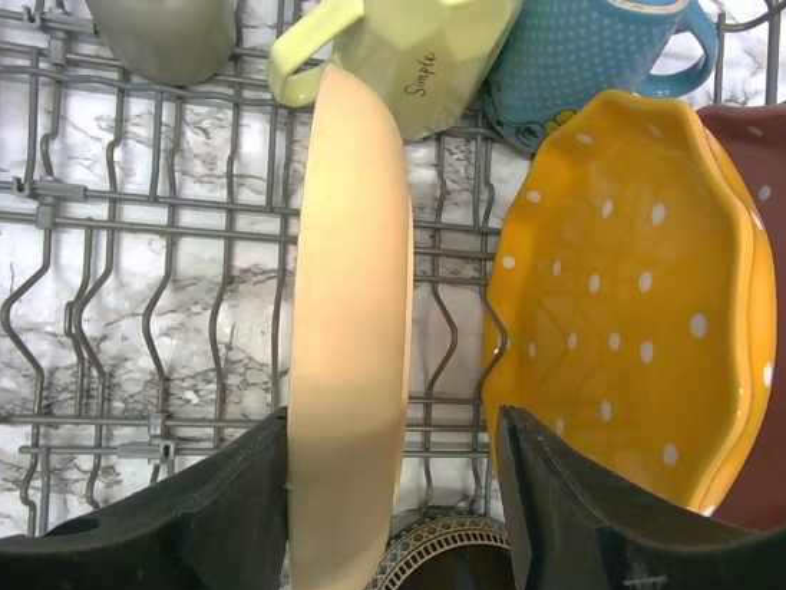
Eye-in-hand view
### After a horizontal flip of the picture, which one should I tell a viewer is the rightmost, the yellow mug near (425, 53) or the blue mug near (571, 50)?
the yellow mug

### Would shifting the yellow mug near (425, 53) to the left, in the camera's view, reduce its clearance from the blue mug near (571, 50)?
no

